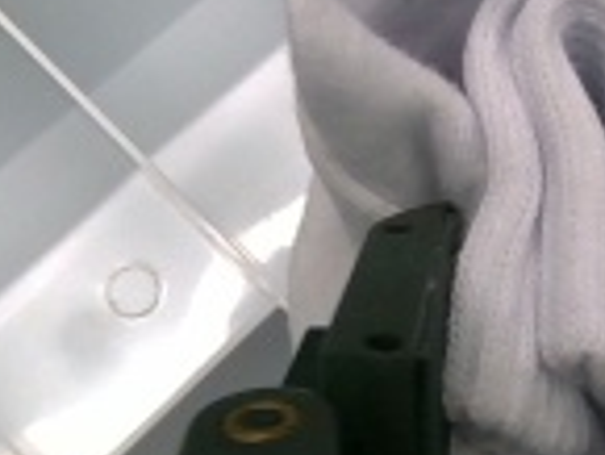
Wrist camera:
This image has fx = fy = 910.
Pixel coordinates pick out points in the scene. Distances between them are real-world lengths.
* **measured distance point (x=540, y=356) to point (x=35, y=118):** 0.140 m.
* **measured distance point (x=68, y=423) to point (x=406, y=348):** 0.127 m.
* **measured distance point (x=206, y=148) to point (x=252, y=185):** 0.013 m.
